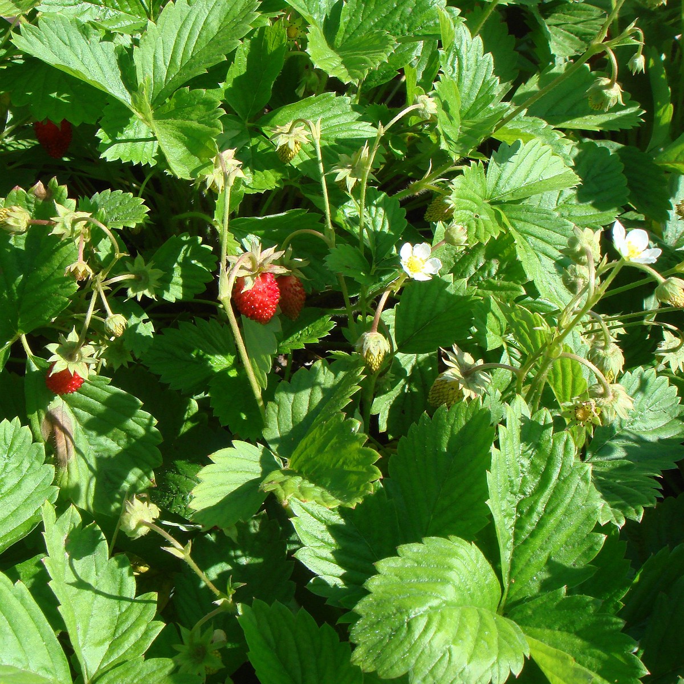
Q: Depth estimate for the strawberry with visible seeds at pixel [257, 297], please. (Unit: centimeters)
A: About 31.8 cm.
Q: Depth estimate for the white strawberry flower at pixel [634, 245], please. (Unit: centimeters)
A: About 31.0 cm.
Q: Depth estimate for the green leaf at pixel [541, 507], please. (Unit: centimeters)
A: About 29.9 cm.
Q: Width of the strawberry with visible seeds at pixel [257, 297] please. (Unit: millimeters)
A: About 15 mm.
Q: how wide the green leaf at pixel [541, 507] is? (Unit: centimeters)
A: About 3.2 cm.
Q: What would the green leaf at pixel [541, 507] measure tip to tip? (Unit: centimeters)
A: About 5.7 cm.
